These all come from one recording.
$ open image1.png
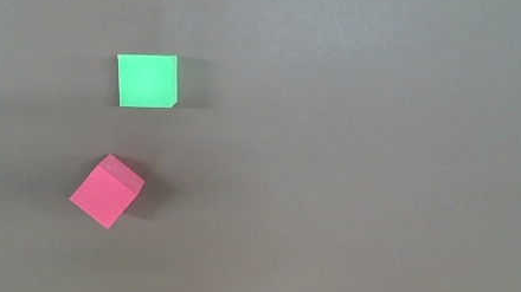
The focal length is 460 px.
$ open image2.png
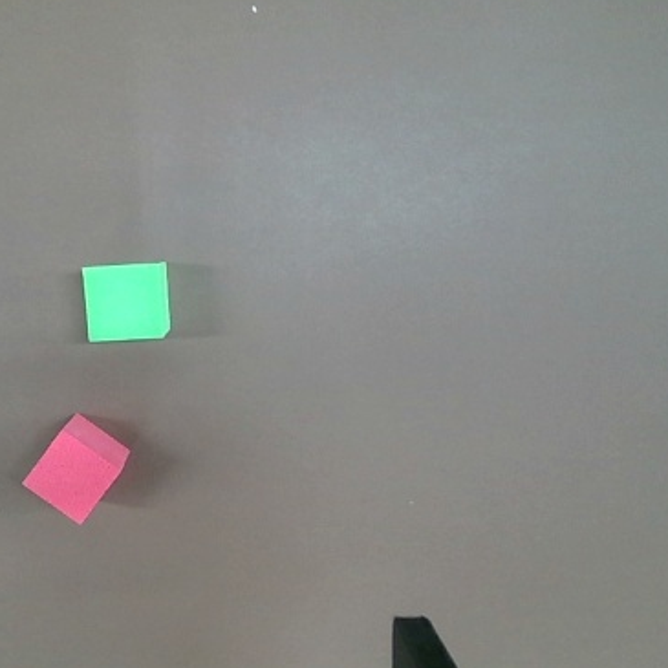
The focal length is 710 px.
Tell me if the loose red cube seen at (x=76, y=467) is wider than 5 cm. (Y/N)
Y
